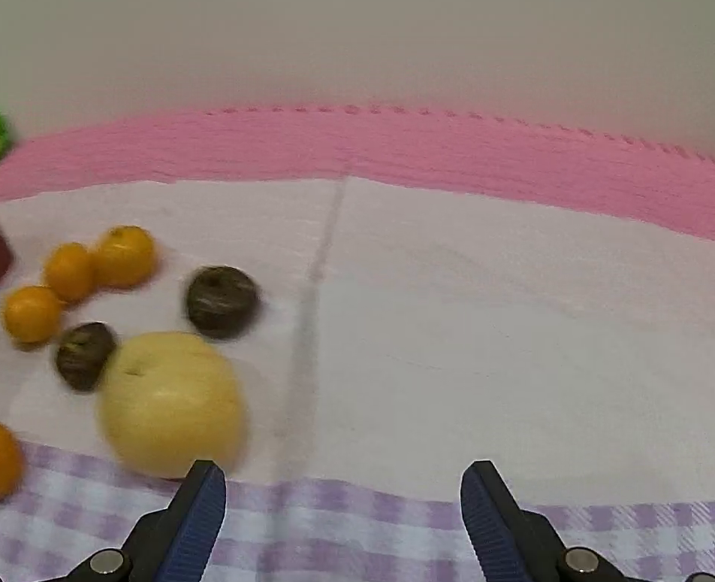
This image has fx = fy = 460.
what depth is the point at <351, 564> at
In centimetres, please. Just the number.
14.9
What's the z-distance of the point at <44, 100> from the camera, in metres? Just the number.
0.444
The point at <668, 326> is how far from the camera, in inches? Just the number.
10.1
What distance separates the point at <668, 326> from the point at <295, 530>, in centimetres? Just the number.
25.9
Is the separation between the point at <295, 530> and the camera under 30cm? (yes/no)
Yes
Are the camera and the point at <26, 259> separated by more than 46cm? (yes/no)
No
